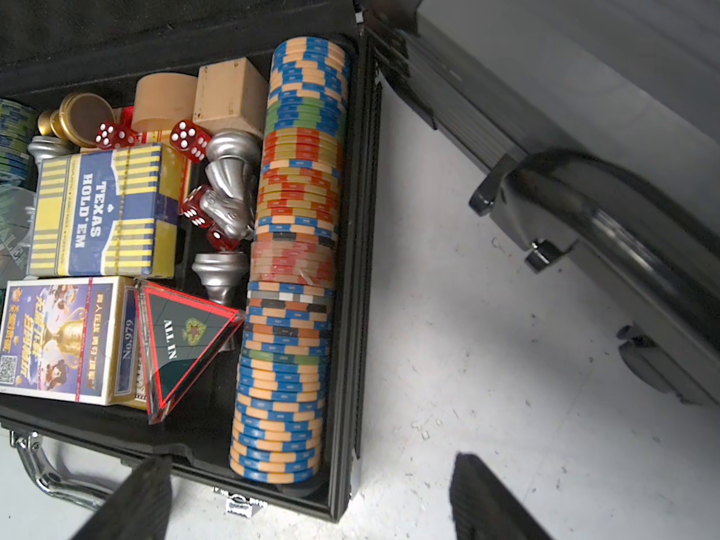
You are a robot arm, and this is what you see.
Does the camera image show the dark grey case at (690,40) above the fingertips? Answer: Yes.
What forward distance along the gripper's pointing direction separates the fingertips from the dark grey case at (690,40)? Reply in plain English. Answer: In the gripper's forward direction, the gap from the tips to the dark grey case at (690,40) measures 3.8 cm.
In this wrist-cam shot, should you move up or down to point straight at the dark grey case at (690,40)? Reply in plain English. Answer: To point straight at the dark grey case at (690,40), the robot's hand shifts in its camera picture up.
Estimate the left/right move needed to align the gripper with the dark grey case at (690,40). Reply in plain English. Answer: The side offset from the fingertips to the dark grey case at (690,40) works out to 8.2 cm to the right.
